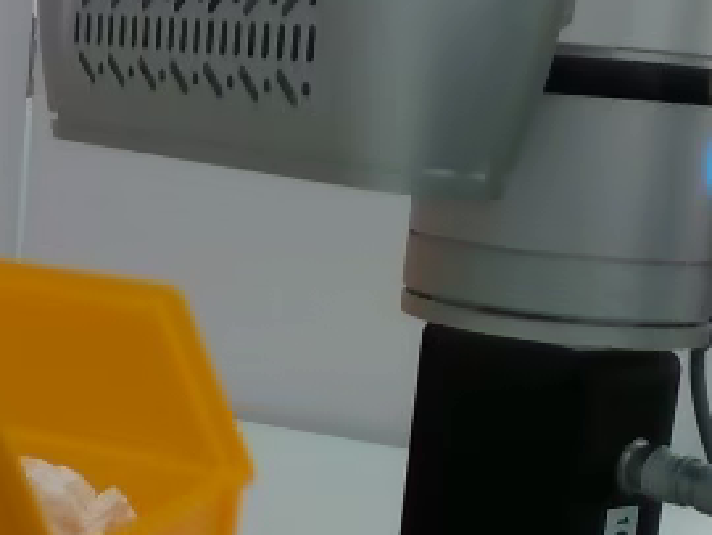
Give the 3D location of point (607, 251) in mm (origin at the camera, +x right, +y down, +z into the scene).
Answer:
(36, -2, 234)

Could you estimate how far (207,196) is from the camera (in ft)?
2.950

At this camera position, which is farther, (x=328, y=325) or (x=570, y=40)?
(x=328, y=325)

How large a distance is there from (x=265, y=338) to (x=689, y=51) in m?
0.677

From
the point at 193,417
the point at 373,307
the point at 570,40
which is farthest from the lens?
the point at 373,307

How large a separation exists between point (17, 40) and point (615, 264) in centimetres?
71.4

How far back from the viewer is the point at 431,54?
212mm

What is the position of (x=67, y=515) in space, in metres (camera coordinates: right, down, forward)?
(-0.092, 0.080, 0.506)

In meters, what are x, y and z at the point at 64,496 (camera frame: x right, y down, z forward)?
(-0.094, 0.074, 0.512)

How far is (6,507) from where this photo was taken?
0.428 m

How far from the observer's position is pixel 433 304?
0.810 feet

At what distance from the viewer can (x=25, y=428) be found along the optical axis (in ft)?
1.864

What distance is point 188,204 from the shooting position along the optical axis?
0.902 m

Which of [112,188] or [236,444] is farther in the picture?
[112,188]

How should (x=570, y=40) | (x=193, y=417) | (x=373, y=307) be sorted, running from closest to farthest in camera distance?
(x=570, y=40) < (x=193, y=417) < (x=373, y=307)

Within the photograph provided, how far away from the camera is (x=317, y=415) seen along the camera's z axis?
2.934 ft

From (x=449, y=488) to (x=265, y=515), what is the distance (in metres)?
0.465

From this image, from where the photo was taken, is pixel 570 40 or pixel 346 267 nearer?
pixel 570 40

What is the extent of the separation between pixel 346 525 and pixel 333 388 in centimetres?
18.4

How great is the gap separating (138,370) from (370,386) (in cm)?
34.8

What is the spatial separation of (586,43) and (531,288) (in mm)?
35

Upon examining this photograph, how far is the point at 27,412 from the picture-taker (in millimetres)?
568

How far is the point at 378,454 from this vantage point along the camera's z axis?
0.853 metres
